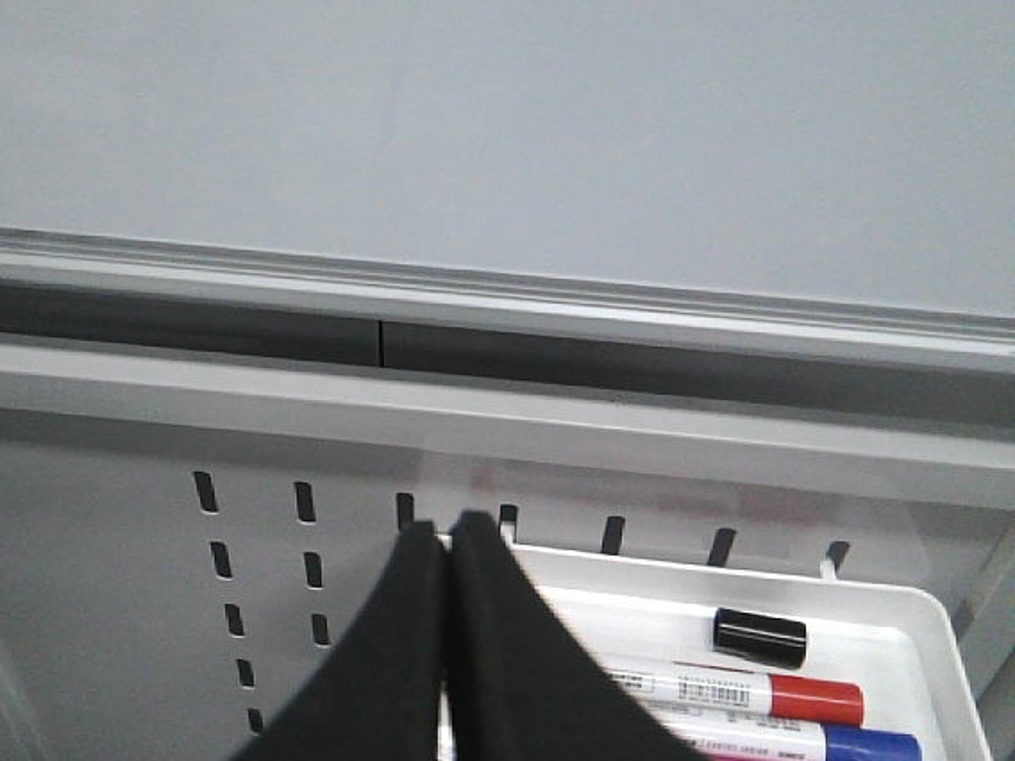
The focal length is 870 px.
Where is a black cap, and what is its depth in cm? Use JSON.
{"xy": [763, 635], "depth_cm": 33.8}
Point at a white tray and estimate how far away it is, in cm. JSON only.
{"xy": [872, 606], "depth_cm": 34.6}
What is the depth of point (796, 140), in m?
0.235
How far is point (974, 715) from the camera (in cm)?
30.4
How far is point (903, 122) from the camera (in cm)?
22.8
